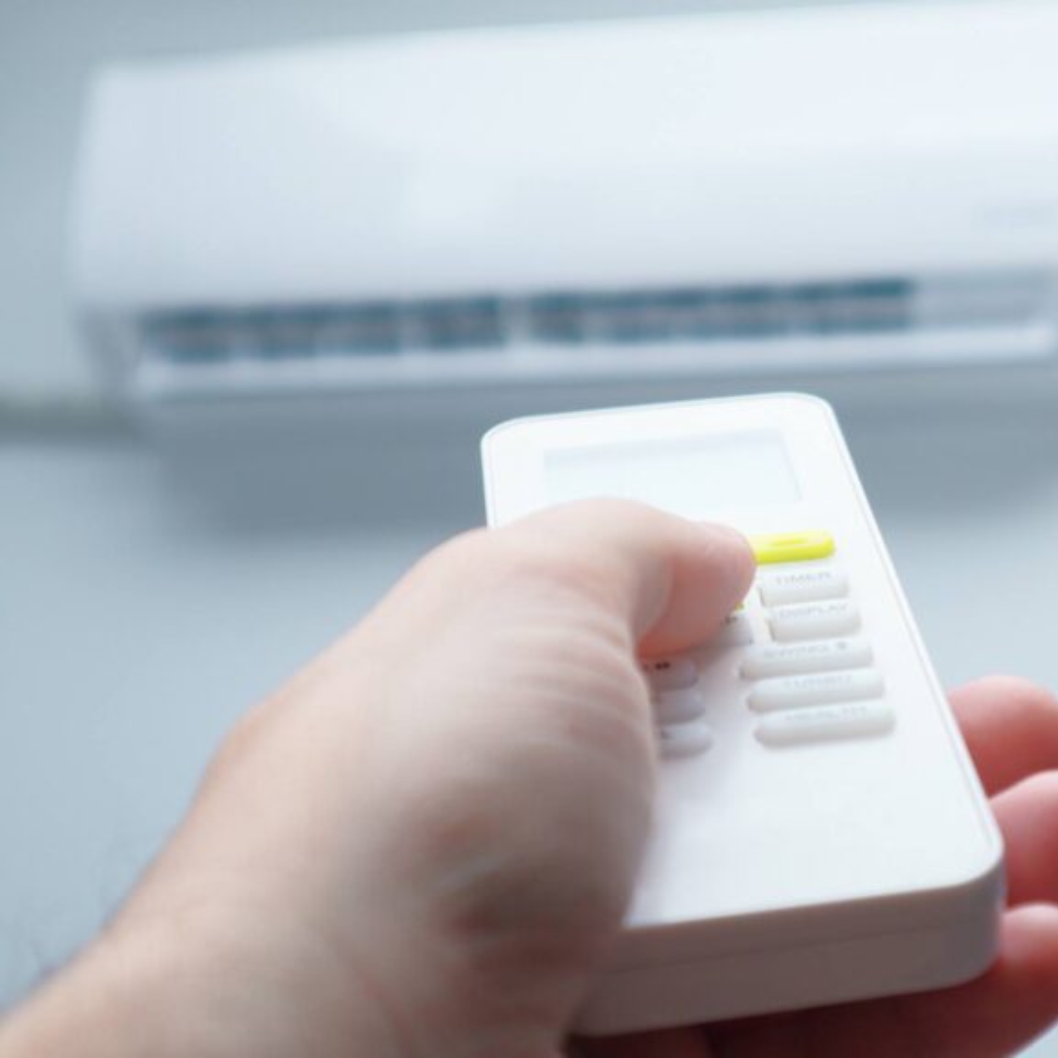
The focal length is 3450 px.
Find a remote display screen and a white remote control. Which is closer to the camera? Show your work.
Remote display screen: pixel (680, 472), depth ≈ 62.4 cm
White remote control: pixel (777, 733), depth ≈ 55.4 cm
Comparison: 55.4 < 62.4
Closer: white remote control
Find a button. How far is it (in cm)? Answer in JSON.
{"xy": [814, 689], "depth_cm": 56.5}
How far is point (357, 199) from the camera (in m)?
0.828
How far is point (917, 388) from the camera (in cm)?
81.7
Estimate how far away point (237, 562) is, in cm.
80.1
